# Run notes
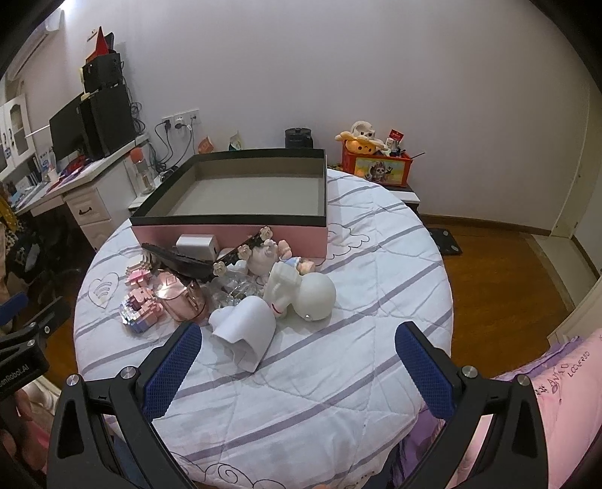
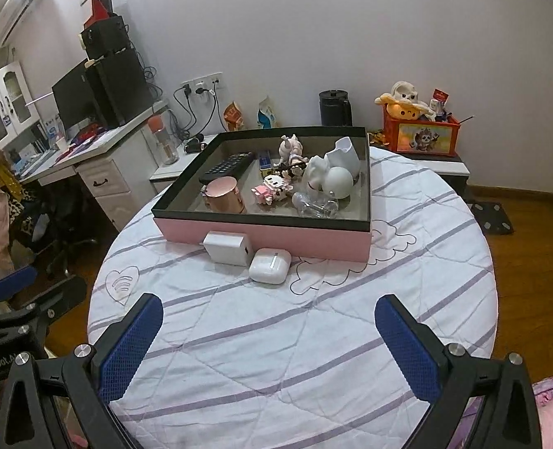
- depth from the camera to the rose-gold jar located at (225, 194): 32 cm
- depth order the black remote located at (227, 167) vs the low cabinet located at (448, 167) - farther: the low cabinet
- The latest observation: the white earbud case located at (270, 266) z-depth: 27 cm
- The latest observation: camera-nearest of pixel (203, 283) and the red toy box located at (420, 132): pixel (203, 283)
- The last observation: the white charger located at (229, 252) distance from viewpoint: 29 cm
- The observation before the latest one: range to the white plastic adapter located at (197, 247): 26 cm
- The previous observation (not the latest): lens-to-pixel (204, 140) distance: 107 cm
